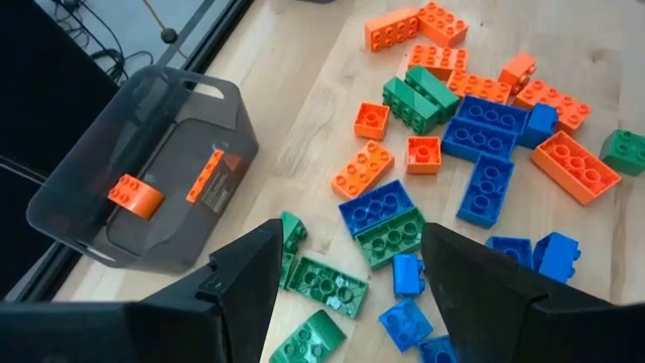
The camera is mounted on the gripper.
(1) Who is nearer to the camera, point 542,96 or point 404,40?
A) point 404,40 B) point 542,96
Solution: B
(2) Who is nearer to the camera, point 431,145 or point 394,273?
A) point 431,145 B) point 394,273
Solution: B
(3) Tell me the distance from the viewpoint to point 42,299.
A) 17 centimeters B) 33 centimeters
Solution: B
